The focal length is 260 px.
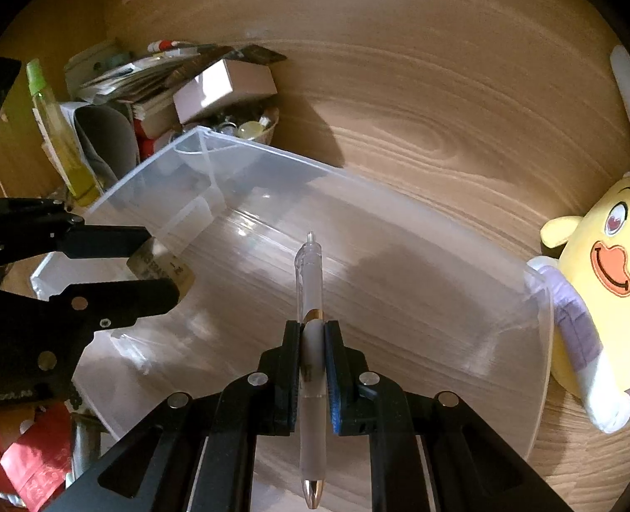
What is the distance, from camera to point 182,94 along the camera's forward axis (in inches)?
7.05

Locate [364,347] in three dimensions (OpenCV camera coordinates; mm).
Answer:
(31, 58, 153)

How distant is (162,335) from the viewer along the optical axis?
15.0 cm

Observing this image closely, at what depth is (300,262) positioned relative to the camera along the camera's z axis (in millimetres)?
148

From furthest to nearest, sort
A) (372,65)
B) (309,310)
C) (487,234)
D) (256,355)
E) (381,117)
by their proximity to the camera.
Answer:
1. (487,234)
2. (381,117)
3. (372,65)
4. (256,355)
5. (309,310)

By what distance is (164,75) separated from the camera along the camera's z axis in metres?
0.164

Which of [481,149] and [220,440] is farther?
[481,149]

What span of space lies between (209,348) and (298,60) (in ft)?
0.828

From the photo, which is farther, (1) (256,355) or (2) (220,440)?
(1) (256,355)

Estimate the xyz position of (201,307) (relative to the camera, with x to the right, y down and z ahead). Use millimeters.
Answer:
(-79, 35, 164)

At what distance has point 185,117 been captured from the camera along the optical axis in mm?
192

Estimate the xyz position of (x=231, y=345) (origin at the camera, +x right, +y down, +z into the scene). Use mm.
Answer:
(-52, 56, 149)

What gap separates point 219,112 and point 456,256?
0.225 metres

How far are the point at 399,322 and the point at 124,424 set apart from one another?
7.97 inches

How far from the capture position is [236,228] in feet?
0.670

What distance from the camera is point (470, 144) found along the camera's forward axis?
17.9cm

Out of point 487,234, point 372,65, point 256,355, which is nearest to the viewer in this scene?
point 256,355

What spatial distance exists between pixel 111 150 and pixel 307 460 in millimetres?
296

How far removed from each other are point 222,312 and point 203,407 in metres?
0.101

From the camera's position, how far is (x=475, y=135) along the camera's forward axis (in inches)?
6.72

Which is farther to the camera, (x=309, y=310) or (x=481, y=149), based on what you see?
(x=481, y=149)

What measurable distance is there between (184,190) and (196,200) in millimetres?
16

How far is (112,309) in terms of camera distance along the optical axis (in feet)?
0.247
